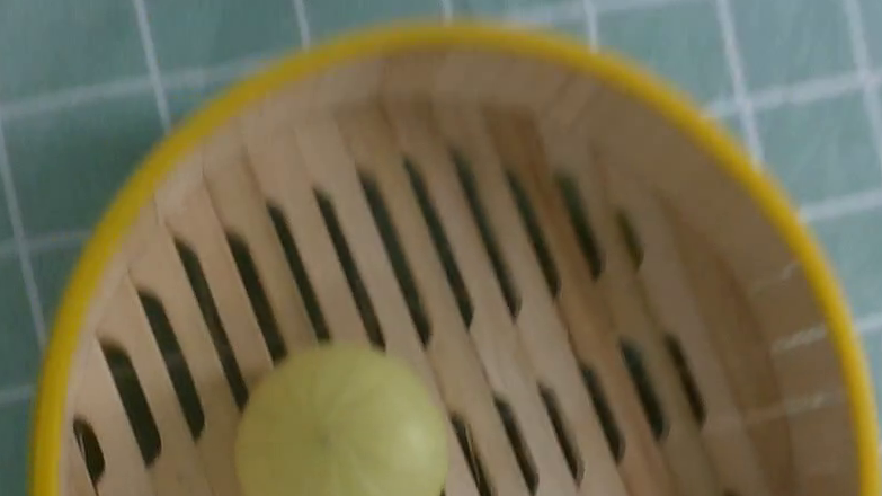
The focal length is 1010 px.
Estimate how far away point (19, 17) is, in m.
0.308
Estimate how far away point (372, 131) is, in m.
0.290
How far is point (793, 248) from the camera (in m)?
0.280
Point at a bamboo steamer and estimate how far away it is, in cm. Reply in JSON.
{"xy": [802, 344], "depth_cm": 28.9}
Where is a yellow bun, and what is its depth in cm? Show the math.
Location: (339, 453)
Edge pixels: (234, 454), (447, 454)
Span in pixels = 447 - 234 = 213 px
Real span ≈ 5.5 cm
Distance = focal length * real span / span in pixels = 1010 * 5.5 / 213 = 26.1 cm
